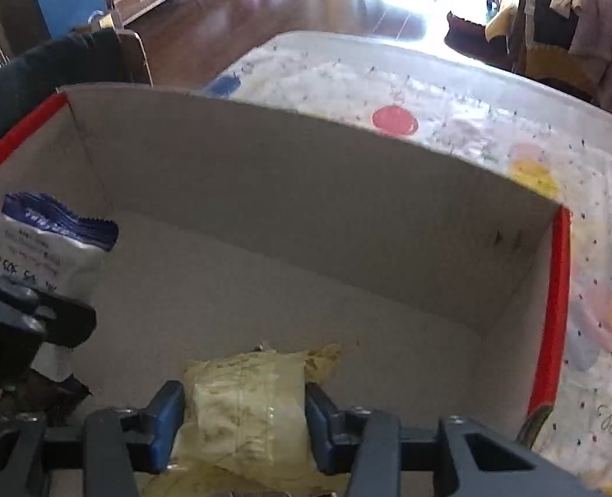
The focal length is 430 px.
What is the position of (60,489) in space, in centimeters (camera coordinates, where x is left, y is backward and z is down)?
(12.2, -16.8, 12.2)

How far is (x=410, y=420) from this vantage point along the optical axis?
0.664 feet

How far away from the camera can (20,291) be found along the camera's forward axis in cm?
10.4

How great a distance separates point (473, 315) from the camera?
0.223 m

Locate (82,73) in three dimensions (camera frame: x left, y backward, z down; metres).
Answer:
(0.279, -0.476, -0.237)

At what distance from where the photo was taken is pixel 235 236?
0.872 feet

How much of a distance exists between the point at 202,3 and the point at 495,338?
3088mm

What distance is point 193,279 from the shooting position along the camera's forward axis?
0.843ft

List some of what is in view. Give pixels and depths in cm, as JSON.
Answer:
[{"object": "soft yellow snack pouch", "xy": [253, 406], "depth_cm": 11.7}]

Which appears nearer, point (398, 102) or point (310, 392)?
point (310, 392)

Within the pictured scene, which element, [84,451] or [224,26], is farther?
[224,26]

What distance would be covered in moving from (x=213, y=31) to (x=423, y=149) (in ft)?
8.202

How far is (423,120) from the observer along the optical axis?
14.29 inches

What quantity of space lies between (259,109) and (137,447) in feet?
0.514

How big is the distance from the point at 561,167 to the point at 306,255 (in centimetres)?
25.6

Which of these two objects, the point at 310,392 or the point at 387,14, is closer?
the point at 310,392

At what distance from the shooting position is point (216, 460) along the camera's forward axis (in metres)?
0.106

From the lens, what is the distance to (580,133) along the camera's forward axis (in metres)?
0.369
